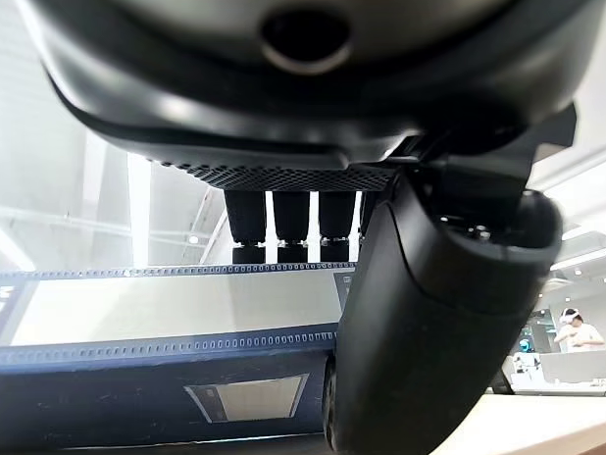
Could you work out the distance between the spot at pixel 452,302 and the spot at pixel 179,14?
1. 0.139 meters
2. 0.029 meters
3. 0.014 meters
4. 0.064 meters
4
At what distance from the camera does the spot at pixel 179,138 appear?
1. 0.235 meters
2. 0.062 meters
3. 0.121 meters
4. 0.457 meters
2
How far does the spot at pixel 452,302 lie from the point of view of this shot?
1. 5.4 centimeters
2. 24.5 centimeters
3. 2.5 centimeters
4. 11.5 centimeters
1
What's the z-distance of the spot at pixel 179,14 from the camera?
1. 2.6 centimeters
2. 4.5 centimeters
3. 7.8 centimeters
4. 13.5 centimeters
2
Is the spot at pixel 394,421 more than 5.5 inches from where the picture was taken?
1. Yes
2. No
2
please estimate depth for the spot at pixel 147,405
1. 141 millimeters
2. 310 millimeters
1
